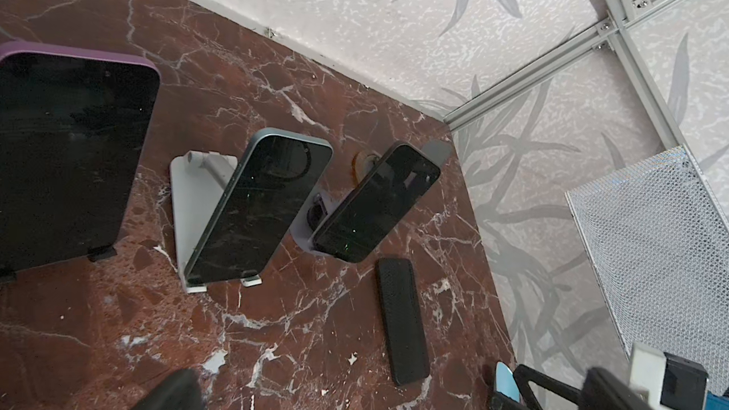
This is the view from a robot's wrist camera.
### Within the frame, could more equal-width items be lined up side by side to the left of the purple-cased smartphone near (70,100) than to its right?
no

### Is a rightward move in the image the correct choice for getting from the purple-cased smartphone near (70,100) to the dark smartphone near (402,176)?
yes

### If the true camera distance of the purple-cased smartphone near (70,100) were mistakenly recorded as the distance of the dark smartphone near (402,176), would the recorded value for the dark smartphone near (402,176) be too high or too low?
too low

